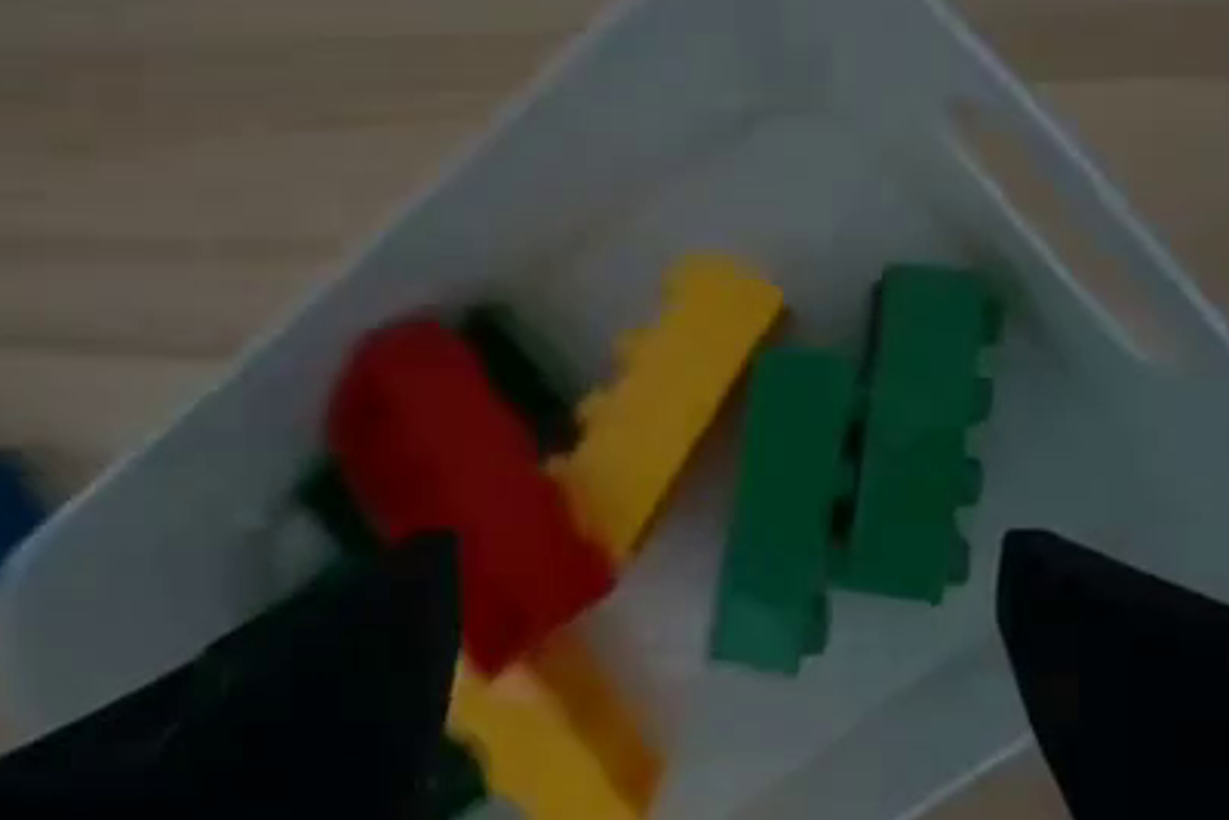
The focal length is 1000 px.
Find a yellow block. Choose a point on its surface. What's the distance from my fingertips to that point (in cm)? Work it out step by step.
Where the fingertips would meet: at (740, 566), depth ≈ 10.9 cm
Yellow block: at (680, 357), depth ≈ 20.0 cm
Ahead = object depth - fingertip depth = 20.0 - 10.9 = 9.1 cm
Right of the fingertips ≈ -0.3 cm
Down from the fingertips ≈ -2.6 cm
Total distance = sqrt(ahead^2 + right^2 + down^2) = sqrt(9.1^2 + (-0.3)^2 + (-2.6)^2) = 9.5 cm
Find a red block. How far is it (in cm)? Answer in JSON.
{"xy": [428, 437], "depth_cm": 19.0}
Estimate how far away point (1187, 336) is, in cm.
14.3
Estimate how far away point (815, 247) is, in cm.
22.4
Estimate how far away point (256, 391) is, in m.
0.174
